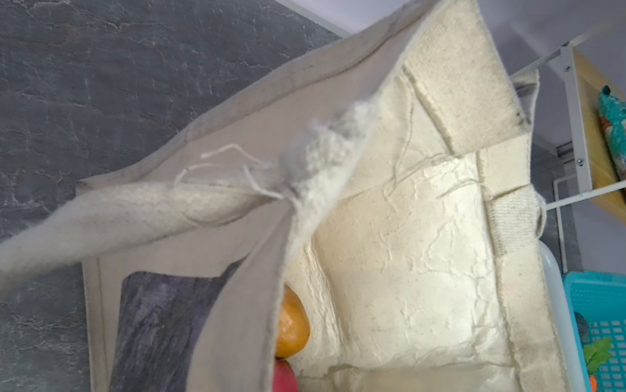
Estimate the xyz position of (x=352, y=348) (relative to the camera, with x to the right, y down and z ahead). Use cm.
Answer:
(3.3, 12.4, 34.4)

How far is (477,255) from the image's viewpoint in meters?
0.291

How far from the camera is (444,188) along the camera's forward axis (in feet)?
0.929

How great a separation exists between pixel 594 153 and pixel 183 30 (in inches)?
18.90

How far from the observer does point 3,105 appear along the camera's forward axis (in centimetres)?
30.3

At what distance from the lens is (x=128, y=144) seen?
35.8 centimetres

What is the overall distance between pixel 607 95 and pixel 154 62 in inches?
20.76

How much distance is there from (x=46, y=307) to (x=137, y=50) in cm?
24.9

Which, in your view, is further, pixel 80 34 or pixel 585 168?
pixel 585 168

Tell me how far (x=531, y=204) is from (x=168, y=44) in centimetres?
35.6

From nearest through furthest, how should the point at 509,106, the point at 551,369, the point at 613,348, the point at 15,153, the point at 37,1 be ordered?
1. the point at 509,106
2. the point at 551,369
3. the point at 15,153
4. the point at 37,1
5. the point at 613,348

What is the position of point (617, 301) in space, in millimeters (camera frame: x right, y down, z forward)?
(448, 154, 666)

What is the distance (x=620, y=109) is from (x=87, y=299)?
0.613m

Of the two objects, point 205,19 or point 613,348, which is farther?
point 613,348

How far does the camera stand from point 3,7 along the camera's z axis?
13.02 inches

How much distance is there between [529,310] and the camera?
284mm

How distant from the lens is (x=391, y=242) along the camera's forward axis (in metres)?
0.310

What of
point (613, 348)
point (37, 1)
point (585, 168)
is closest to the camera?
point (37, 1)

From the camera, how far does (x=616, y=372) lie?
2.178ft

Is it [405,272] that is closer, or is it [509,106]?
[509,106]

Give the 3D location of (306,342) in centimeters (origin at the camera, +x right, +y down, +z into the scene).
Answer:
(-0.7, 11.6, 32.9)

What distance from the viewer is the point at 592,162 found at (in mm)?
516

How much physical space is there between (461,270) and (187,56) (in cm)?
33.1
